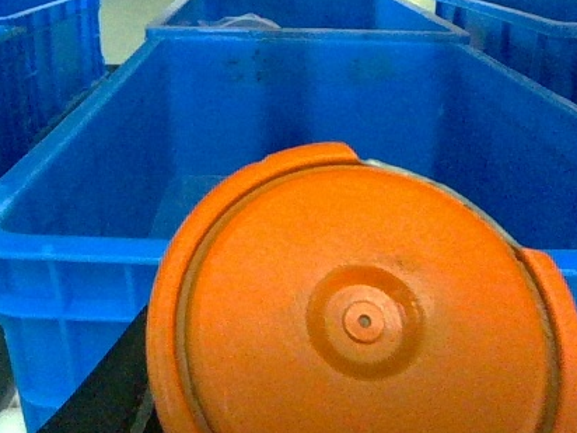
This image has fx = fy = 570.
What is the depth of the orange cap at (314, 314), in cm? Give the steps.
Actual size ≈ 4.9 cm
Edge pixels: (149, 314), (576, 314)
Apparent size = 576 - 149 = 427 px
Depth = focal length * actual size / apparent size = 570 * 4.9 / 427 = 6.5 cm
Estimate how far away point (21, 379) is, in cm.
22.7
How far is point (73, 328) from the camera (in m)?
0.208
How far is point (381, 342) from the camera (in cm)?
6.2
